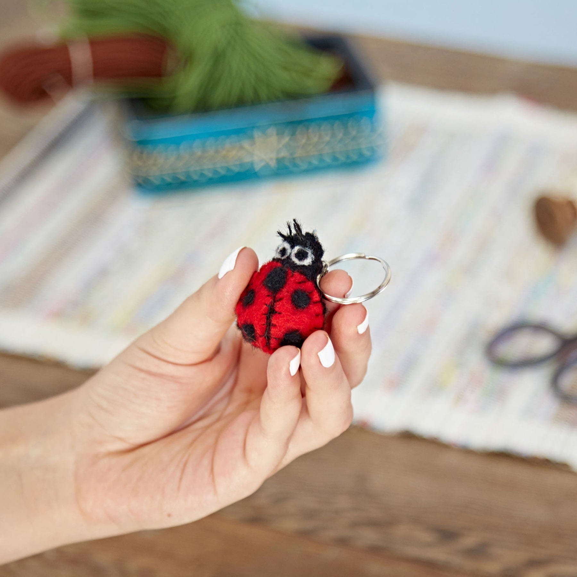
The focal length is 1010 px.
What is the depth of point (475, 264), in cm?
53.3
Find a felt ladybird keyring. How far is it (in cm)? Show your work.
Location: (284, 294)
Opposite edges: (262, 349), (308, 233)
Apparent size = √((308 - 262)² + (349 - 233)²) = 125 px
Physical size ≈ 4.4 cm
Distance from the camera = focal length · physical size / apparent size = 1010 · 4.4 / 125 = 35.6 cm
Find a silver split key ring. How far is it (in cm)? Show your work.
Location: (362, 296)
Opposite edges: (317, 284), (390, 273)
Apparent size = √((390 - 317)² + (284 - 273)²) = 74 px
Physical size ≈ 2.7 cm
Distance from the camera = focal length · physical size / apparent size = 1010 · 2.7 / 74 = 36.9 cm
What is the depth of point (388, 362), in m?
0.481
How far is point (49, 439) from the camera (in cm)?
41.2
